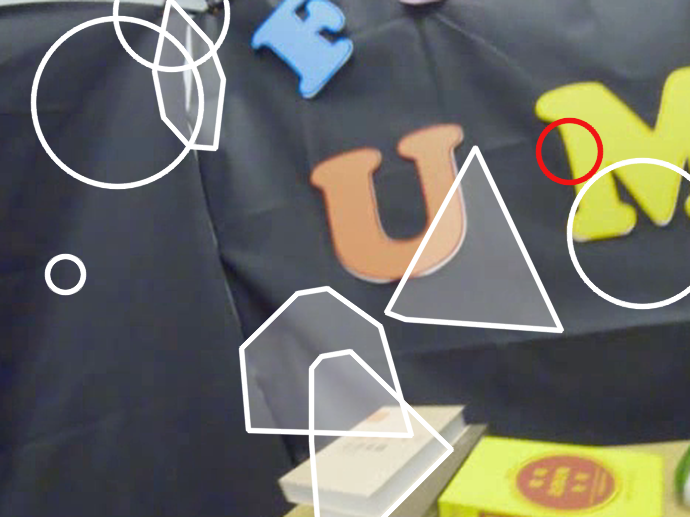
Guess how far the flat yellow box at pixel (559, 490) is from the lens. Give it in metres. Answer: 0.440 m
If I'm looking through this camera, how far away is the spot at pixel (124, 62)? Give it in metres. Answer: 1.018 m
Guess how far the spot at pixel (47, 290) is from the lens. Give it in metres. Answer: 0.849 m
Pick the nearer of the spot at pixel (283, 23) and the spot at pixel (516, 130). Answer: the spot at pixel (516, 130)
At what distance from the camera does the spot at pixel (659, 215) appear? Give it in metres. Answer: 0.661 m
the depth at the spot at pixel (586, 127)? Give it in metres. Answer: 0.724 m
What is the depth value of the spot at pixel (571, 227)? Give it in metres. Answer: 0.748 m
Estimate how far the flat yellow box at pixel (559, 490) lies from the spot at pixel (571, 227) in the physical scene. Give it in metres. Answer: 0.504 m
